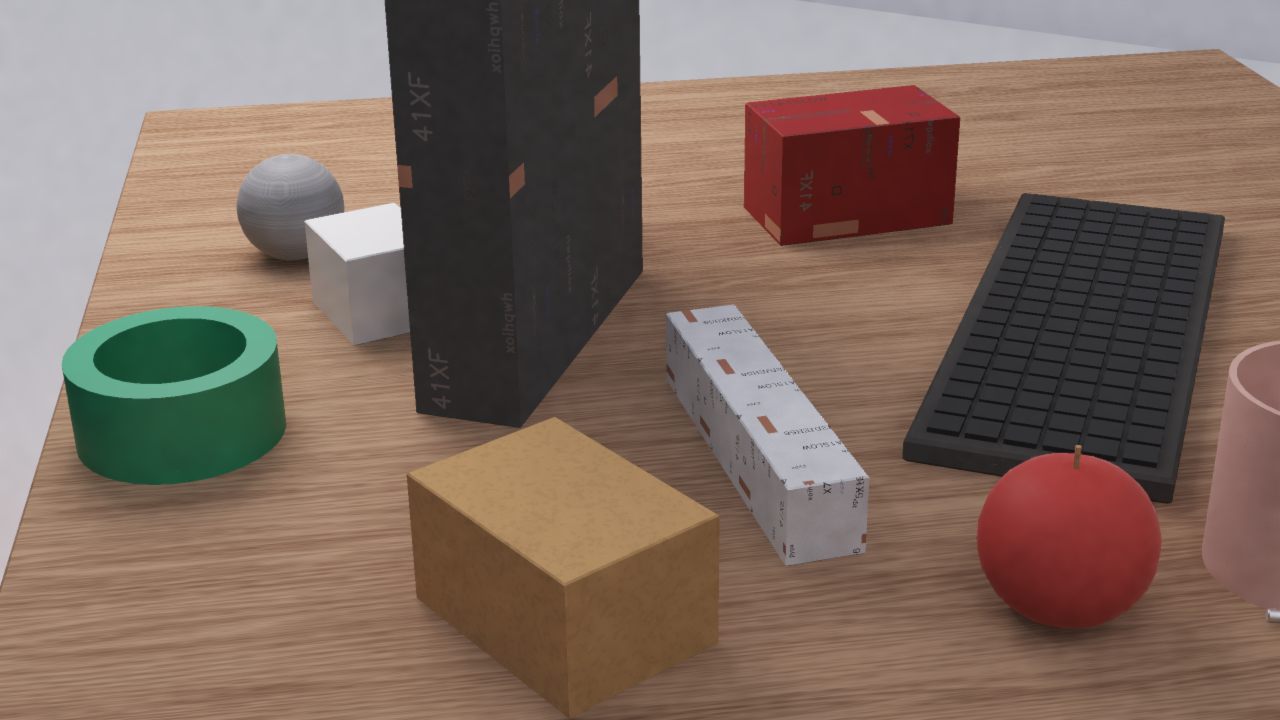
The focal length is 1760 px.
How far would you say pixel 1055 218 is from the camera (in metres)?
1.12

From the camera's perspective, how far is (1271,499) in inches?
29.16

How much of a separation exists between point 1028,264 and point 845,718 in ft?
1.44

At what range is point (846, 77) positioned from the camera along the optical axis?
1.45 metres

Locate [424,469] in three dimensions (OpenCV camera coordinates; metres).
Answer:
(-0.092, 0.047, 0.749)

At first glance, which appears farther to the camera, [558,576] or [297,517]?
[297,517]

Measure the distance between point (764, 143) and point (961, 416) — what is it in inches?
12.04

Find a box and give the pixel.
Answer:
(565, 562)

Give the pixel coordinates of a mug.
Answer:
[1248, 482]

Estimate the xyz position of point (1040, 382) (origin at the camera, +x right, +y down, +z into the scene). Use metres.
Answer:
(0.209, 0.012, 0.917)

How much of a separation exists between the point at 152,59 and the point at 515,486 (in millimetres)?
3293

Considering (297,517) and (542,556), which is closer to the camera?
(542,556)

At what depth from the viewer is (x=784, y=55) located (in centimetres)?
376.4

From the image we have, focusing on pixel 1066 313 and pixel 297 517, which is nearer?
pixel 297 517

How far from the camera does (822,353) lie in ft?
3.25

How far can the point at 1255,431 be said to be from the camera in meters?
0.74

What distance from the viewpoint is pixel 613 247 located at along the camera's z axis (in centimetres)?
102.9

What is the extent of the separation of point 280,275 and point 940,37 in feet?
9.80

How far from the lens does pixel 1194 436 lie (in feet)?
2.95
